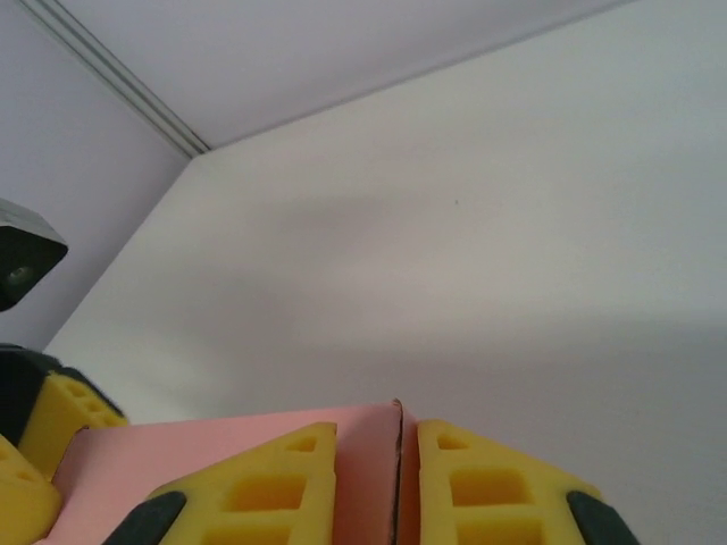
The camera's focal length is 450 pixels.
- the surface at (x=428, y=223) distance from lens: 28.5 centimetres
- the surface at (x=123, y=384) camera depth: 41.7 centimetres
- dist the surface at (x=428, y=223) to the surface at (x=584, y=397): 14.9 centimetres
